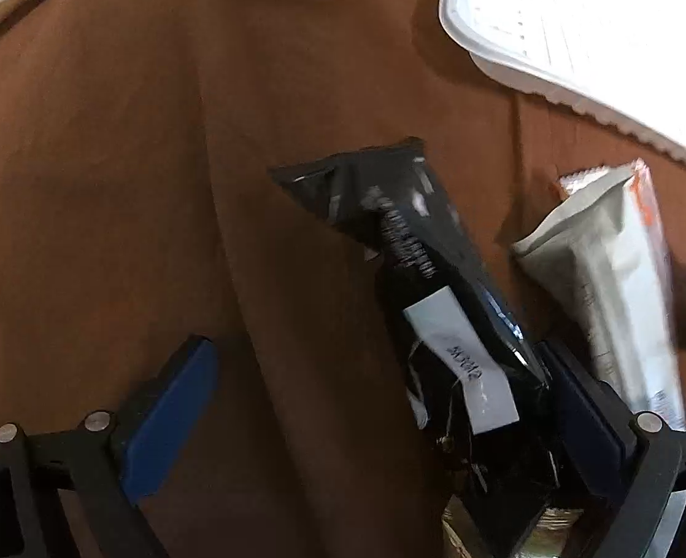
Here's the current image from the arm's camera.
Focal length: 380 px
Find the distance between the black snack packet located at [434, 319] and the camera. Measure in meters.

About 0.087 m

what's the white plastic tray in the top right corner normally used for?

holding or carrying items

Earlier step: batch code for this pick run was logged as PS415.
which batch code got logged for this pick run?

The logged batch code was PS415.

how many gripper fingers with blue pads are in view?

There are two gripper fingers with blue pads.

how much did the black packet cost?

Can't tell, the photo doesn't show what it cost.

